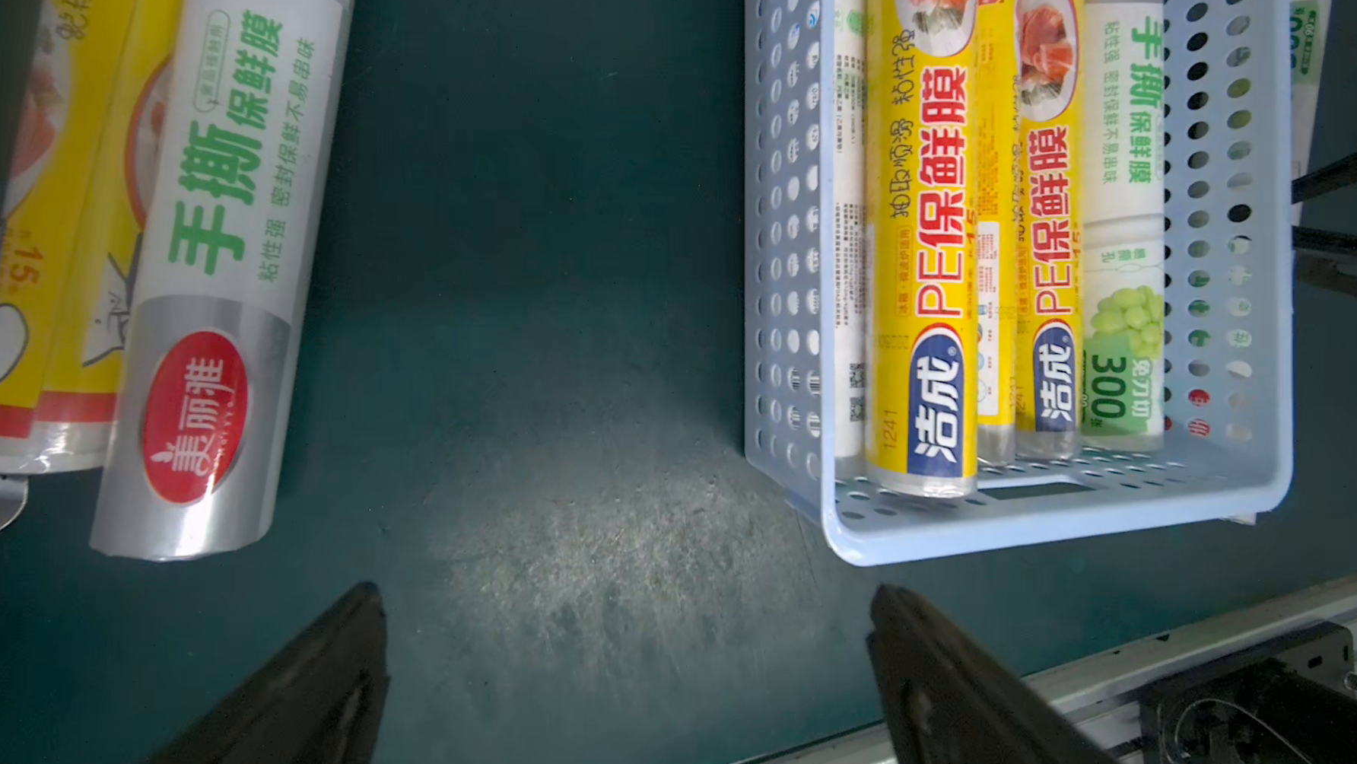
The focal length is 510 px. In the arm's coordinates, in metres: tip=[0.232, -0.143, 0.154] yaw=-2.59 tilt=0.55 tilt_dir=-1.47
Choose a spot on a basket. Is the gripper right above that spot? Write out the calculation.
Basket: at (1218, 470)
Spot straight below the gripper: (554, 452)
Gap right in the image ≈ 0.325 m
Gap up in the image ≈ -0.016 m
Image right, in the arm's axes = (cos(yaw), sin(yaw)) = (cos(-2.59), sin(-2.59)) = (-0.852, -0.524)
Image up, in the arm's axes = (-sin(yaw), cos(yaw)) = (0.524, -0.852)
Move = gap right · image right + gap up · image up = 0.325 · (-0.852, -0.524) + (-0.016) · (0.524, -0.852) = (-0.285, -0.157) m
Target = tip + move = (0.232, -0.143) + (-0.285, -0.157) = (-0.053, -0.300) m
Distance to move = √((-0.285)² + (-0.157)²) = 0.325 m
Lined up (within 0.02 m)? 0.325 ≥ 0.02, so no
